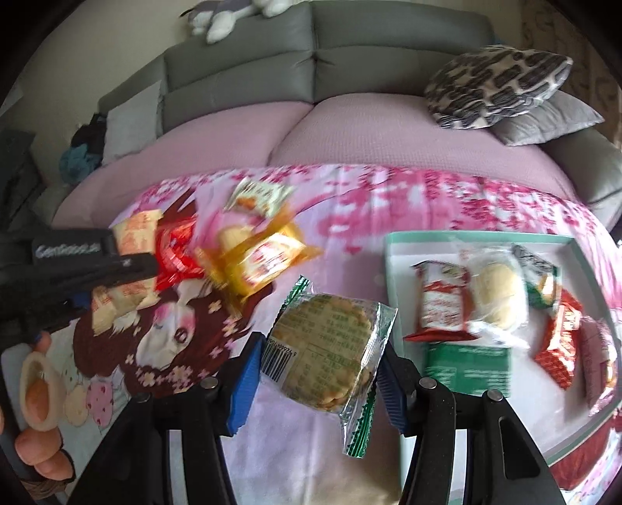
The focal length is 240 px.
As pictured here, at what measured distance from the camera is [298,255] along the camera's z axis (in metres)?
0.211

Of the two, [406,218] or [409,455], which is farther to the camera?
[406,218]

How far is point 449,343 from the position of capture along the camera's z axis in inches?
5.68

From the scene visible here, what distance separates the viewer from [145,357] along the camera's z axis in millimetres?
191

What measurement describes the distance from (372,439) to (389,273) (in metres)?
0.131

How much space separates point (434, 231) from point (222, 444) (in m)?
0.258

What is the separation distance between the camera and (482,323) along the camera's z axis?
0.142 meters

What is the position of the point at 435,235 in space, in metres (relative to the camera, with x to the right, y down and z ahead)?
(0.114, -0.036, 0.203)

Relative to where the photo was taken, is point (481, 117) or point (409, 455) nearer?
point (409, 455)

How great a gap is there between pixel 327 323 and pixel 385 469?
12.5 centimetres

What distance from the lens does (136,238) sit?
5.34 inches

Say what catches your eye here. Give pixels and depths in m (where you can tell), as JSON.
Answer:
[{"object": "blanket", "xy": [349, 217], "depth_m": 0.263}, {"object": "teal tray", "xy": [392, 249]}, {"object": "round cracker pack", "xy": [325, 350], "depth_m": 0.091}]

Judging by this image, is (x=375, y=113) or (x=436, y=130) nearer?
(x=436, y=130)

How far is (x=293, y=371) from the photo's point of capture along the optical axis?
0.091 metres

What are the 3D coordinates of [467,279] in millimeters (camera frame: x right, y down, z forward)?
(125, 4, 168)

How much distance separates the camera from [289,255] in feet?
0.664

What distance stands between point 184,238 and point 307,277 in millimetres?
142

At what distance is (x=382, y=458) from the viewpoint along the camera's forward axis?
125mm
